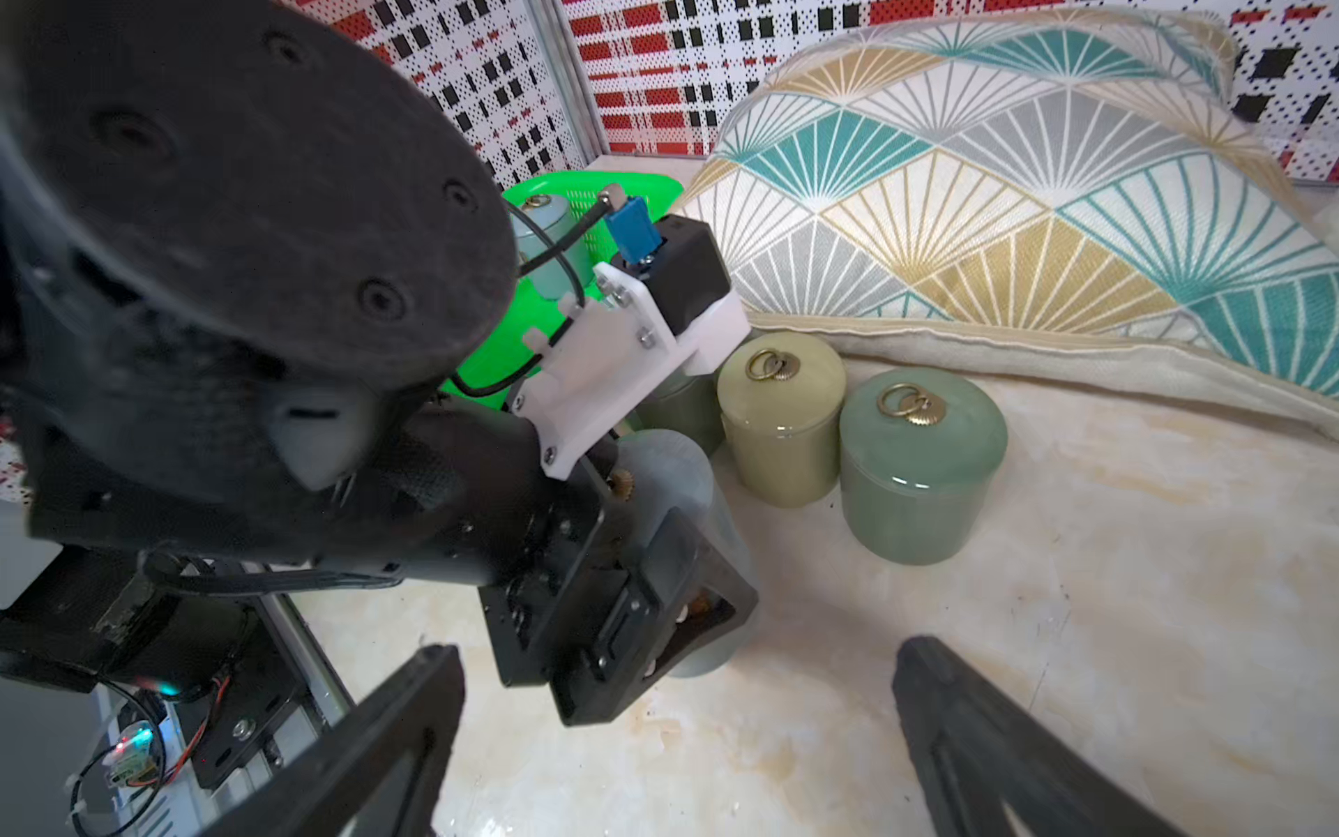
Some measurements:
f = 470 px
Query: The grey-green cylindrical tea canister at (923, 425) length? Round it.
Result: 11 cm
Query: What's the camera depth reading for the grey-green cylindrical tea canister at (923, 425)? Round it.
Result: 24 cm
